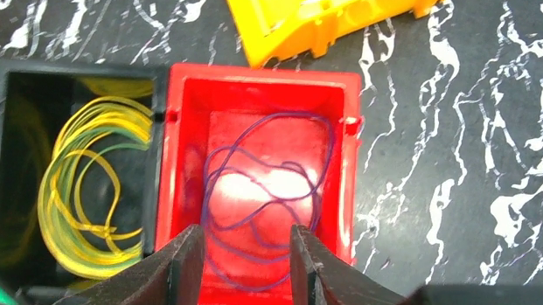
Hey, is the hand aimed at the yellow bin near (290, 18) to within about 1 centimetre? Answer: no
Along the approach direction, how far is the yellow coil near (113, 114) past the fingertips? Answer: 16.1 centimetres
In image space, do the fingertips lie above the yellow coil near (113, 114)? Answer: no
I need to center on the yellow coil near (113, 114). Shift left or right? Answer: left
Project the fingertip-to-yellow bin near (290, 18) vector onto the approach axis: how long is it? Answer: 15.9 centimetres
